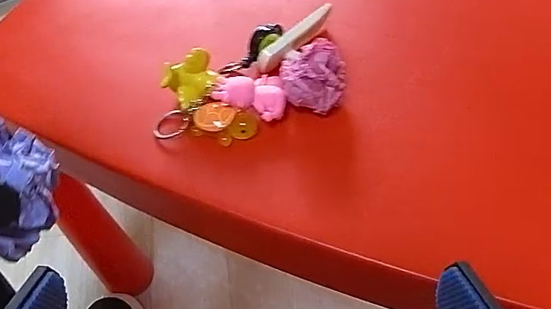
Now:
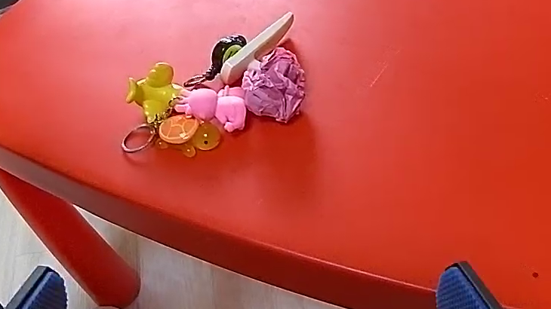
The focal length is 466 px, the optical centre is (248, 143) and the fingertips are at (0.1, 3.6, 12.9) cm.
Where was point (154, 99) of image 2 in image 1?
[189, 86]
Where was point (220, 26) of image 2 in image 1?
[257, 14]
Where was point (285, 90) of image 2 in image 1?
[326, 81]
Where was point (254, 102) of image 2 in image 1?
[294, 92]
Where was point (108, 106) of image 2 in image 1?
[140, 91]
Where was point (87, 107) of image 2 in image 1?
[118, 91]
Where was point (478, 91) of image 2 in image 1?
[514, 92]
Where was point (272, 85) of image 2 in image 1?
[313, 76]
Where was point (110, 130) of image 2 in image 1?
[142, 115]
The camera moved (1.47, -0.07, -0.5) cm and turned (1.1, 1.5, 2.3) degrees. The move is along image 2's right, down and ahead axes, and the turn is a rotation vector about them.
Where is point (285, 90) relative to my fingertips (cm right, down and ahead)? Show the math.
In image 1: (326, 81)
Lens distortion: small
Corrected for the turn = (326, 81) rotated by (-1.1, -1.5, -2.3) degrees = (311, 87)
Parallax in x = 311 − 285 = 26 px
Pixels from centre = 311 − 248 = 63 px
Depth = (focal length × move right − pixels from centre × move ahead) ÷ parallax = (466 × 1.47 − 63 × (-0.5)) ÷ 26 = (685.02 − (-31.5)) ÷ 26 = 716.52 ÷ 26 = 27.6 cm
Right of the camera = (x − centre x) × depth ÷ focal length = (285 − 248) × 27.6 ÷ 466 = 2.2 cm
Down from the camera = (y − centre y) × depth ÷ focal length = (90 − 143) × 27.6 ÷ 466 = -3.1 cm
Offset = (right, down, depth) − fingertips = (2.2, -3.1, 27.6) − (0.1, 3.6, 12.9) = (2.1, -6.7, 14.7) cm
Between the fingers? no
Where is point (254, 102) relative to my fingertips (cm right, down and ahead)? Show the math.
In image 1: (294, 92)
Lens distortion: small
Corrected for the turn = (294, 92) rotated by (-1.1, -1.5, -2.3) degrees = (280, 100)
Parallax in x = 280 − 254 = 26 px
Pixels from centre = 280 − 248 = 32 px
Depth = (focal length × move right − pixels from centre × move ahead) ÷ parallax = (466 × 1.47 − 32 × (-0.5)) ÷ 26 = (685.02 − (-16)) ÷ 26 = 701.02 ÷ 26 = 27.0 cm
Right of the camera = (x − centre x) × depth ÷ focal length = (254 − 248) × 27.0 ÷ 466 = 0.3 cm
Down from the camera = (y − centre y) × depth ÷ focal length = (102 − 143) × 27.0 ÷ 466 = -2.4 cm
Offset = (right, down, depth) − fingertips = (0.3, -2.4, 27.0) − (0.1, 3.6, 12.9) = (0.2, -6.0, 14.1) cm
Between the fingers? no
